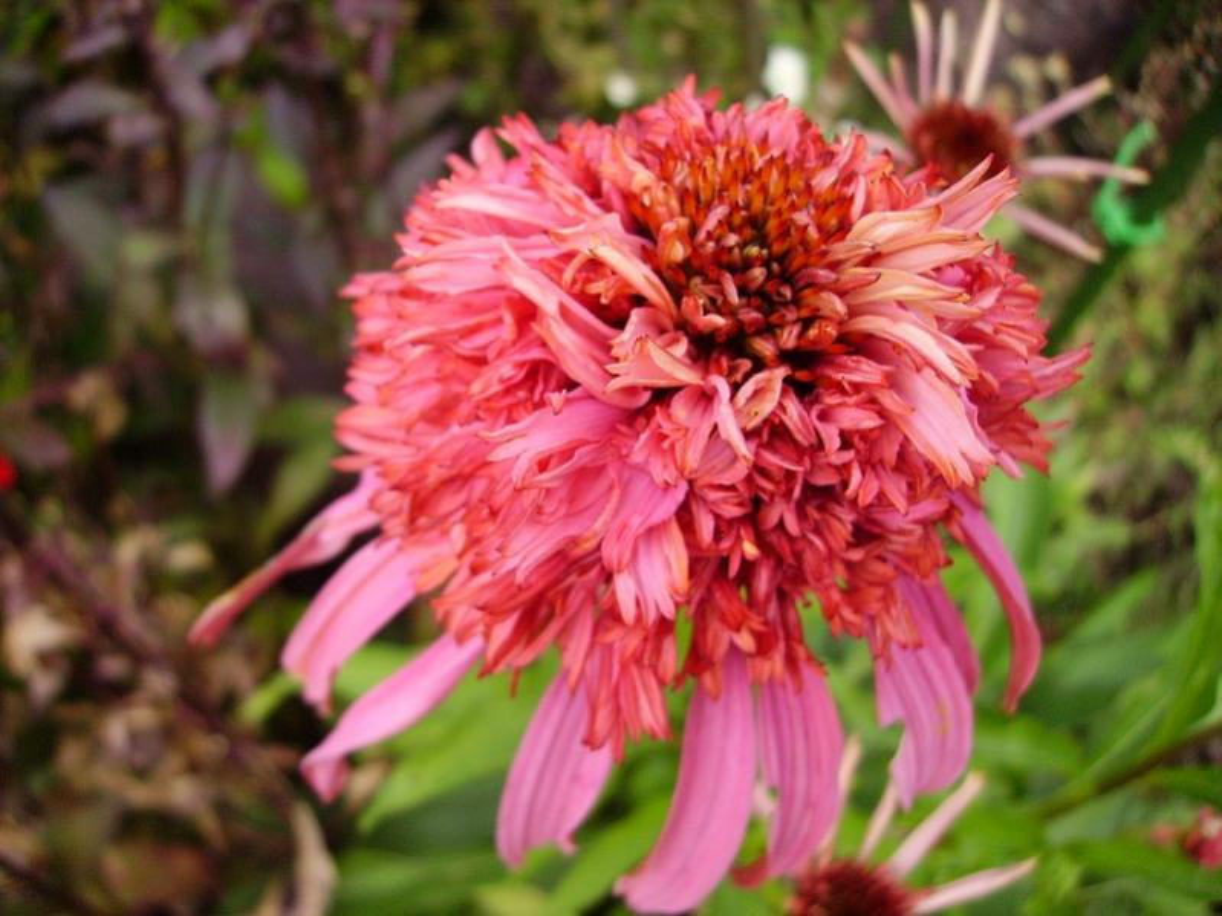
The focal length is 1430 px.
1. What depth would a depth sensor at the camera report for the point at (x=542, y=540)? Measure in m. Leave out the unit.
0.133
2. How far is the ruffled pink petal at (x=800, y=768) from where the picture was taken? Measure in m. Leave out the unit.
0.150
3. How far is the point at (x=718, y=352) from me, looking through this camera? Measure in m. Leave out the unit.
0.134
